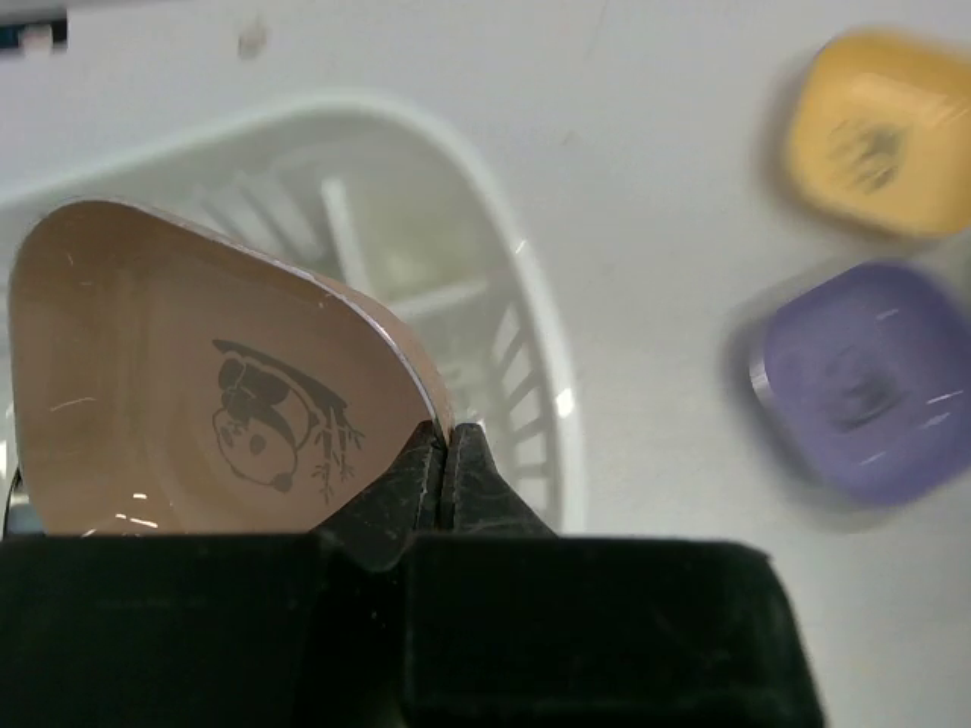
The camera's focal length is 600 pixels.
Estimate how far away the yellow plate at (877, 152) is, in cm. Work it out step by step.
Physical size ≈ 14.2 cm
Edges: (878, 32), (878, 225)
Size in the image = 225 − 32 = 193 px
Depth = focal length × physical size / size in the image = 600 × 14.2 / 193 = 44.1 cm
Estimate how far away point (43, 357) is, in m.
0.168
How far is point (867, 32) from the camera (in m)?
0.435
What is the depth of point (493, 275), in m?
0.289
